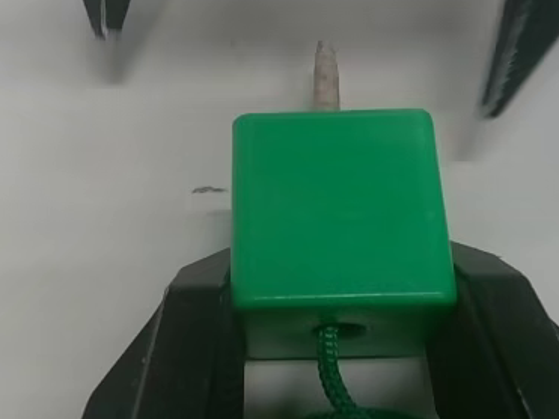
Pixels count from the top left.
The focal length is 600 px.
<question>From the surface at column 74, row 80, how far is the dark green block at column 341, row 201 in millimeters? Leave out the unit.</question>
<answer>73</answer>
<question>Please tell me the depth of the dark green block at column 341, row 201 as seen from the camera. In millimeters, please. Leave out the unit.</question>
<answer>79</answer>
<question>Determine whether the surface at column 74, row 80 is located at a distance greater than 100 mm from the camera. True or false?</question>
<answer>true</answer>
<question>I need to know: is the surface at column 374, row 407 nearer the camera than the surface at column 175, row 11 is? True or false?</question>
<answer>true</answer>
